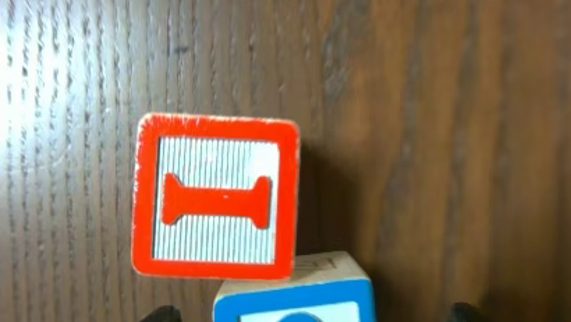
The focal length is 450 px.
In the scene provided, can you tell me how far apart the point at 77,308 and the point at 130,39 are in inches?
2.69

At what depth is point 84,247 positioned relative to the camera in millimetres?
113

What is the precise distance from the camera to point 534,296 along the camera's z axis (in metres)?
0.11

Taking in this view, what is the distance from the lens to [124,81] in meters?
0.12

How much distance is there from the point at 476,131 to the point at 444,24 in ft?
0.09

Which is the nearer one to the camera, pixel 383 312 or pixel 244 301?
pixel 244 301

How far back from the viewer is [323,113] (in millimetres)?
114

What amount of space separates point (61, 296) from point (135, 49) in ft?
0.21

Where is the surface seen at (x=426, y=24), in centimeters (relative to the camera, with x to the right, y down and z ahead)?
(3.6, -3.5, 11.5)

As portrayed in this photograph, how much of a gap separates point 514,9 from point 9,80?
129mm

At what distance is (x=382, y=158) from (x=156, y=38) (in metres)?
0.06

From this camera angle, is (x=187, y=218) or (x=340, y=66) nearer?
(x=187, y=218)

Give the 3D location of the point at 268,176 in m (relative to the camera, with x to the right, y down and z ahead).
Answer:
(-0.003, 0.003, 0.084)

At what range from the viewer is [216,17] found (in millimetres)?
115

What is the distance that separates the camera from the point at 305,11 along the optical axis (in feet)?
0.38

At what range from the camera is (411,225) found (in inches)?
4.44

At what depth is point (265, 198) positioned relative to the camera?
0.08m

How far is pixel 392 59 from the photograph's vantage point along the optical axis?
11.4cm

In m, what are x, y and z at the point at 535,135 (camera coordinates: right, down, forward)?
(0.065, -0.007, 0.114)

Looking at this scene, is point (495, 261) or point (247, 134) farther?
point (495, 261)
